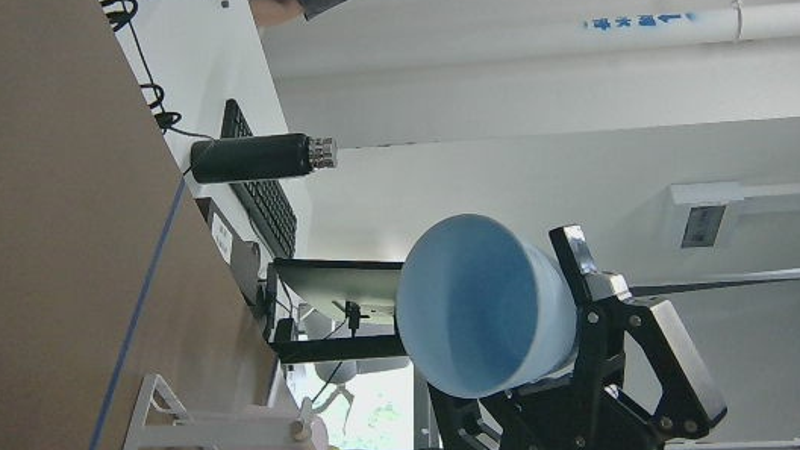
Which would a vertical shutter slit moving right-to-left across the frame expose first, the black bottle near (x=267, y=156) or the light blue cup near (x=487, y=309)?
the light blue cup
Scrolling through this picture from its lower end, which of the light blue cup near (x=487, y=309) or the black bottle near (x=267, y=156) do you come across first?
the light blue cup
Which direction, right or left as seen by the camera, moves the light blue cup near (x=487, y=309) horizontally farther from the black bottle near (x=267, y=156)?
right
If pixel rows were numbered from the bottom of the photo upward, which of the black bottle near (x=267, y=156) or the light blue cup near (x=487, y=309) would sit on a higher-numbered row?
the black bottle
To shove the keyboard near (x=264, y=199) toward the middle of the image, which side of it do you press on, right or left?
left
